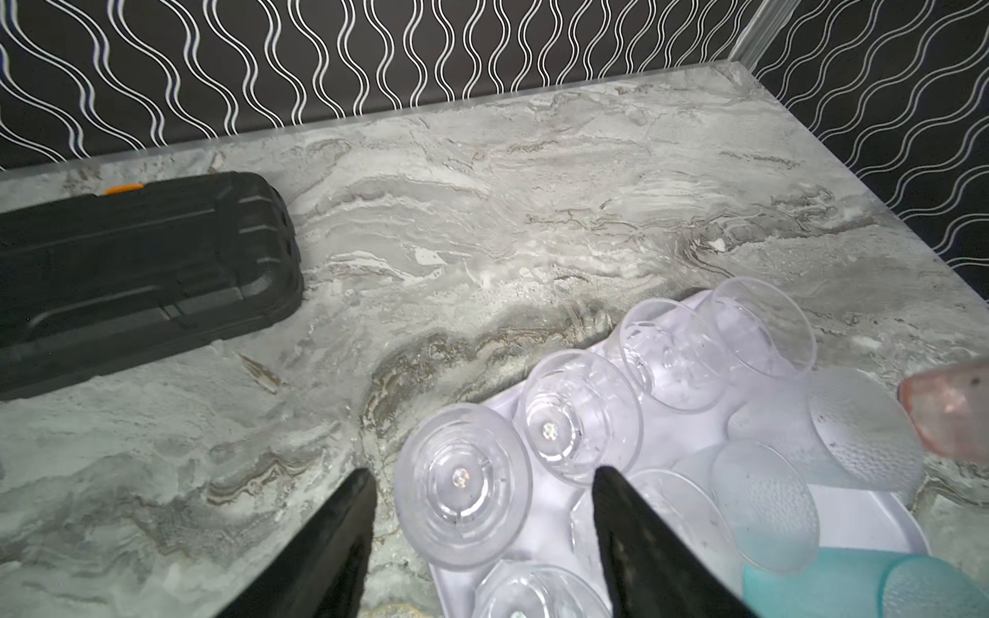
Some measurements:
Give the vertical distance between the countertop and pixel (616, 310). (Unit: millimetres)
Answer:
0 millimeters
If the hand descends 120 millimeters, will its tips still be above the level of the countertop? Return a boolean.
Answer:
true
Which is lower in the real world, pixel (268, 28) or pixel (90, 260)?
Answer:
pixel (90, 260)
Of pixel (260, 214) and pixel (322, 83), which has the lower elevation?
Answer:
pixel (322, 83)
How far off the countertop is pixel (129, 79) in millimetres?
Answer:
55 millimeters
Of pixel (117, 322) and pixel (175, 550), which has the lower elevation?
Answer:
pixel (175, 550)
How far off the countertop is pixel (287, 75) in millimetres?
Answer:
40 millimeters
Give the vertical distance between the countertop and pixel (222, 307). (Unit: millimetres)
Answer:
58 millimeters
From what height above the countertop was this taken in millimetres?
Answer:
325 millimeters
